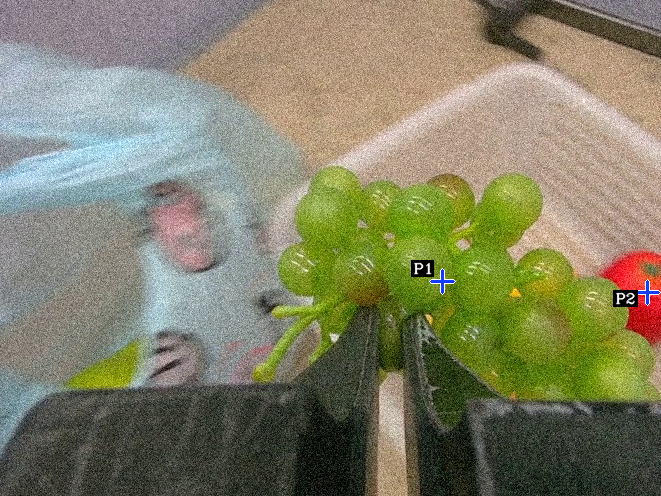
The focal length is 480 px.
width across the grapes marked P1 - 18 millimetres
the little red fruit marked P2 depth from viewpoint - 321 millimetres
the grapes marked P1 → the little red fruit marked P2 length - 252 millimetres
